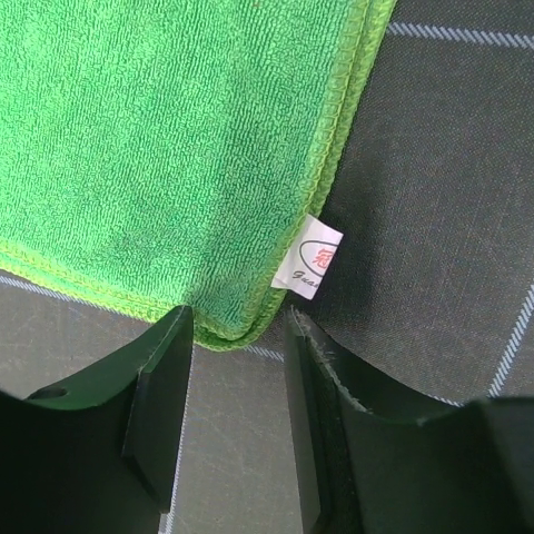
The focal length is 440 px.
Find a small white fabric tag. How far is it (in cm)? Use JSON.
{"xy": [316, 256], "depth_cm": 14.0}
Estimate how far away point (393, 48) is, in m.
0.121
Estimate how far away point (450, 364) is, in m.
0.141
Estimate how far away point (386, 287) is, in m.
0.140
